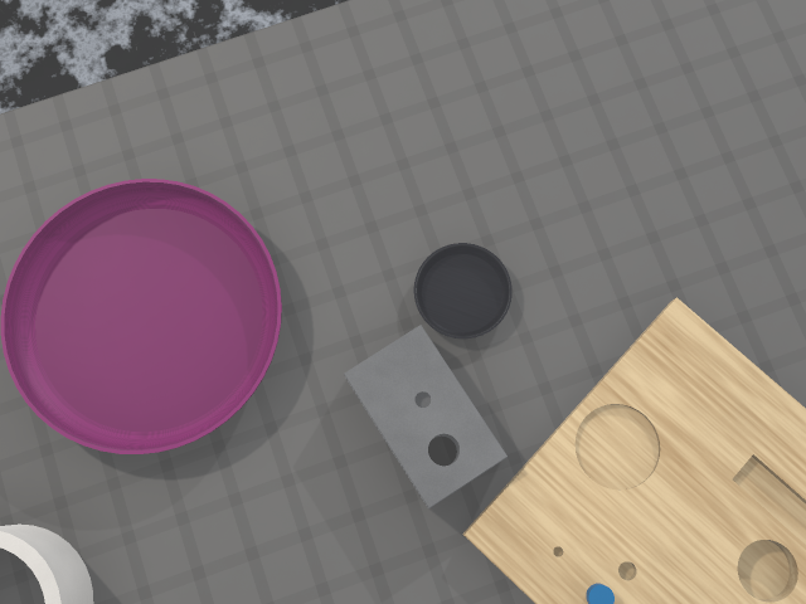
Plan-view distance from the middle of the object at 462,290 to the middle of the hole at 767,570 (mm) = 232 millimetres
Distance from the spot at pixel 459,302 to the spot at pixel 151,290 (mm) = 186 millimetres
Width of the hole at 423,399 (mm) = 9 millimetres
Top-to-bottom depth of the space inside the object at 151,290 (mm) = 16 millimetres
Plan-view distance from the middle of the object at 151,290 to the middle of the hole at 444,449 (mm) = 193 millimetres
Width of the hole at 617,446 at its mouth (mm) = 49 millimetres
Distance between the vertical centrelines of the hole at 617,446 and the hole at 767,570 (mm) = 105 millimetres
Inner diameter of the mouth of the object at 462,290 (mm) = 57 millimetres
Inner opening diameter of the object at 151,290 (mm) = 160 millimetres
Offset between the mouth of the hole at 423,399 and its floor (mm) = 4 millimetres
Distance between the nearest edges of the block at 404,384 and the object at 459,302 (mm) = 6 millimetres
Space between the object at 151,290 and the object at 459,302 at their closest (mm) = 79 millimetres
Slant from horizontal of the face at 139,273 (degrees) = 0 deg
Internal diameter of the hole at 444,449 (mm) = 18 millimetres
